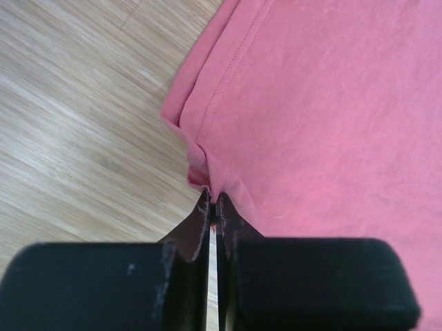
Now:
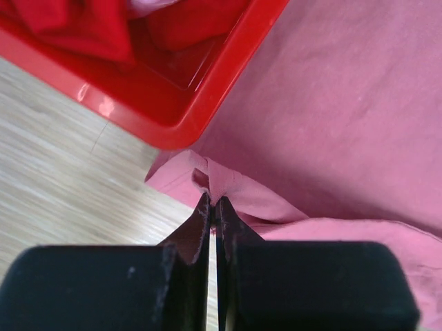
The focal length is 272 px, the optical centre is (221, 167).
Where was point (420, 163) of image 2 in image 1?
out of view
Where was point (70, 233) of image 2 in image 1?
[62, 163]
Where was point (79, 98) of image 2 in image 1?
out of view
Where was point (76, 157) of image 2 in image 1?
[98, 34]
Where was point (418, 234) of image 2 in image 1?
out of view
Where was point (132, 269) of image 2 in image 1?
on the gripper
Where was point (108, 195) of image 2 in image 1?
[135, 96]
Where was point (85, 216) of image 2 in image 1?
[93, 131]
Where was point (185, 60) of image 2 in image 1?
out of view
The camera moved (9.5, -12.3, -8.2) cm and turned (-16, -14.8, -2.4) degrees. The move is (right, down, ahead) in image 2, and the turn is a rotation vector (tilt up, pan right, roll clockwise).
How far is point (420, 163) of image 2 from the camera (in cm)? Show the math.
Same point in image 1: out of view, so can't triangulate
Depth ≈ 22.9 cm
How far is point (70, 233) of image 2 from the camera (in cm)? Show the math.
Same point in image 1: (62, 163)
Lens distortion: small
With the camera's turn undone = (62, 163) rotated by (16, 14.8, 2.4) degrees = (143, 84)
Shift in y = 84 − 233 = -149 px
Pixels from centre = 84 − 167 = -83 px
Depth = (focal length × move down − pixels from centre × move ahead) / shift = (272 × (-12.3) − (-83) × (-8.2)) / (-149) = (-3345.6 − 680.6) / (-149) = -4026.2 / (-149) = 27.0 cm
